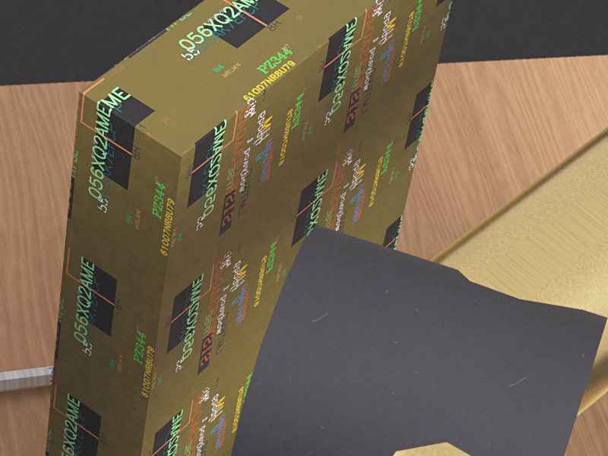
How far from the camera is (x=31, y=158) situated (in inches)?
53.23

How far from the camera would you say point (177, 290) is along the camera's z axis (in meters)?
1.048

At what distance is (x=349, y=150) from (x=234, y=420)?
5.90 inches

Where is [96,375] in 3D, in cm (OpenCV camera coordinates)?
(-9.1, 6.5, 109.9)

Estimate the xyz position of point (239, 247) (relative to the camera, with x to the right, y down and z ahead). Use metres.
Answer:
(-0.028, 0.008, 1.079)

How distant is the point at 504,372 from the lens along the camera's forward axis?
31.02 inches

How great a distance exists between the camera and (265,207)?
3.542ft

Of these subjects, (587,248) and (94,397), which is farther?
(94,397)

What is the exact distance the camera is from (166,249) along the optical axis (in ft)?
3.344

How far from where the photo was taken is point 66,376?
1115mm

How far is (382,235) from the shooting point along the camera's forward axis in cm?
122.2

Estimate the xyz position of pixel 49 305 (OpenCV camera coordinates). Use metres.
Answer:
(-0.130, 0.040, 1.279)

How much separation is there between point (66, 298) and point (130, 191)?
0.089 meters

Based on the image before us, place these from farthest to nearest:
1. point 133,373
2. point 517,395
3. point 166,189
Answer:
point 133,373 → point 166,189 → point 517,395

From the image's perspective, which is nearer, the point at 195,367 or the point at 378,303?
the point at 378,303

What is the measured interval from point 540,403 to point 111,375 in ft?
1.137

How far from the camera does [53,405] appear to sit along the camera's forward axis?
1.134m

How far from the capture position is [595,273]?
828 mm

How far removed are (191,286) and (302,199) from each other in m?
0.080

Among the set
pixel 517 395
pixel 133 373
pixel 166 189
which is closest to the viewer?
pixel 517 395

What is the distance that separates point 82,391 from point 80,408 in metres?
0.012

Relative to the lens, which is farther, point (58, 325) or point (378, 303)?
point (58, 325)

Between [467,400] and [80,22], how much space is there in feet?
5.506
